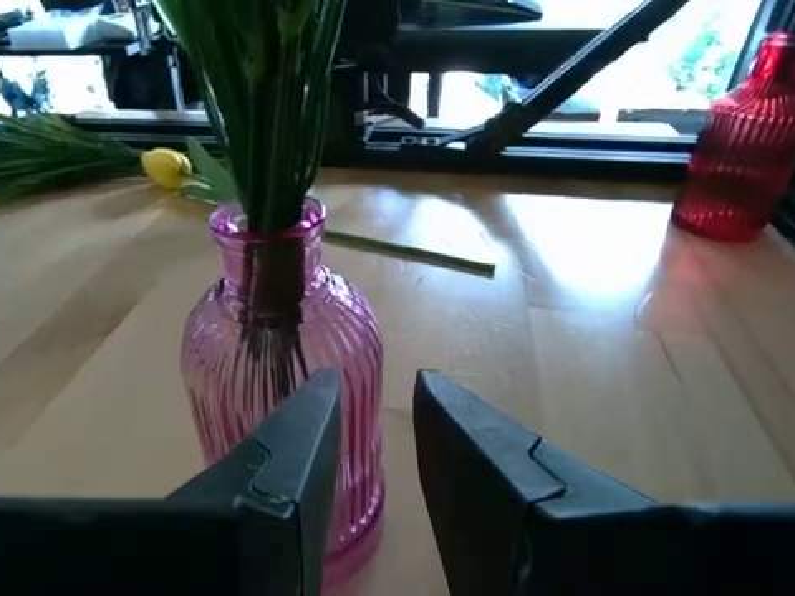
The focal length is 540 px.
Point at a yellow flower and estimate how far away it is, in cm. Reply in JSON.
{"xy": [166, 164], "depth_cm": 46.9}
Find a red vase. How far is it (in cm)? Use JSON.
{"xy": [762, 116], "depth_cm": 33.8}
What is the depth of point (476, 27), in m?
0.770
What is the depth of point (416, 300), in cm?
32.7
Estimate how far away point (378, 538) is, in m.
0.194
